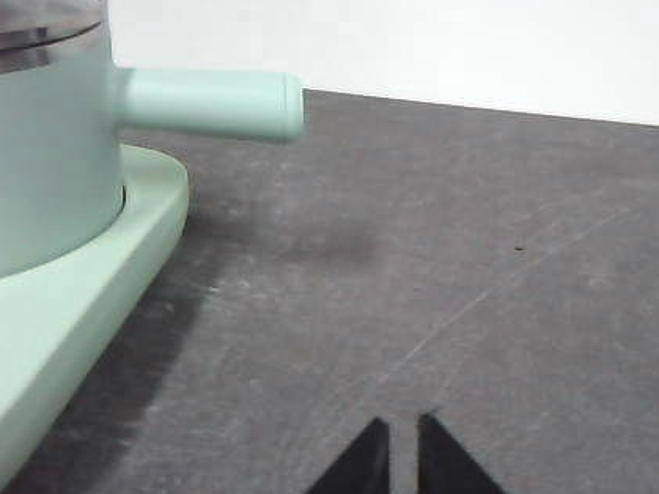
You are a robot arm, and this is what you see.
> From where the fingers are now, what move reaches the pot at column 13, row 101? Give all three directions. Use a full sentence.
From the current fingertip position, the pot is reached by moving 141 mm left, 36 mm up and 158 mm forward.
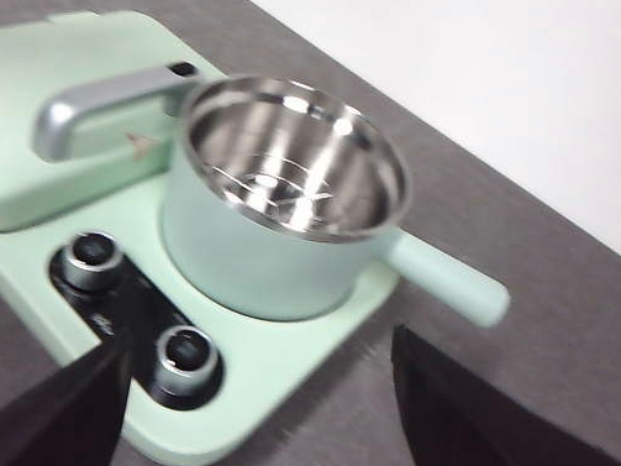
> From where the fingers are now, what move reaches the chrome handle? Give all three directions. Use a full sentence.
From the current fingertip position, the chrome handle is reached by moving 113 mm left, 10 mm up and 246 mm forward.
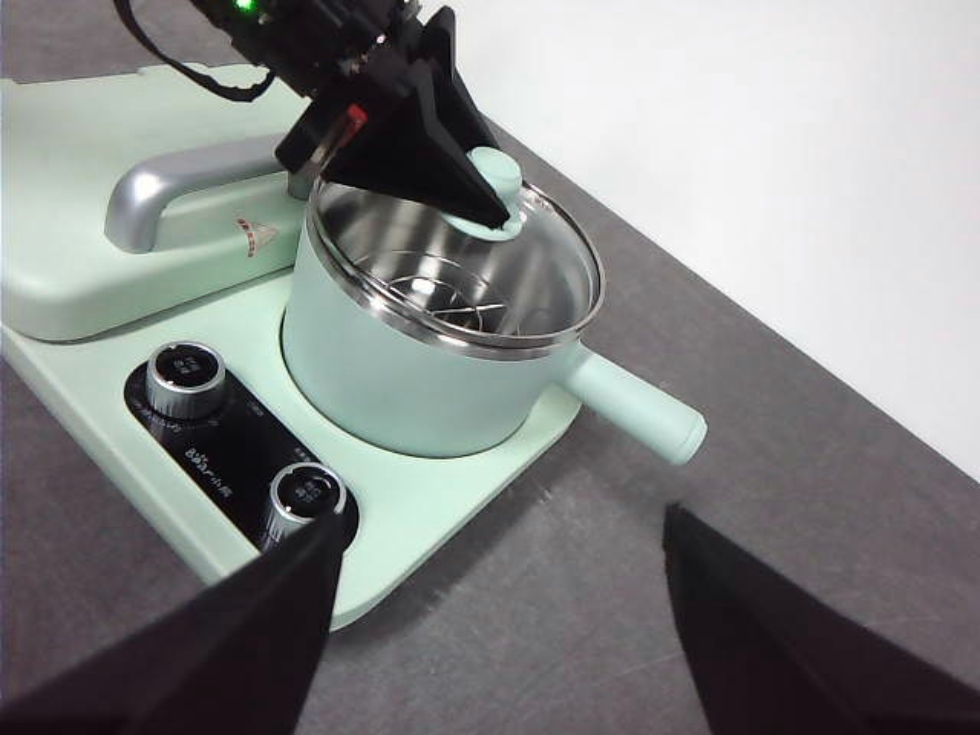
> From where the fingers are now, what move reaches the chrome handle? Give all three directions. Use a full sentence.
From the current fingertip position, the chrome handle is reached by moving 163 mm left, 34 mm up and 230 mm forward.
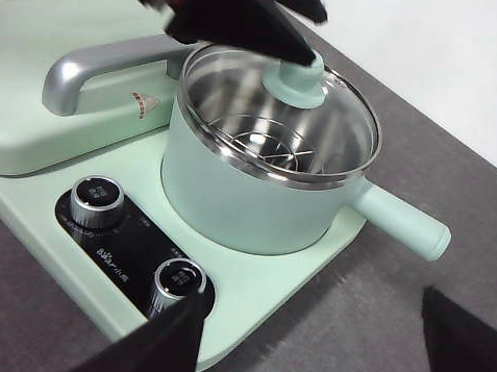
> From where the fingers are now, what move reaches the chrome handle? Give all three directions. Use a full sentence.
From the current fingertip position, the chrome handle is reached by moving 163 mm left, 34 mm up and 230 mm forward.
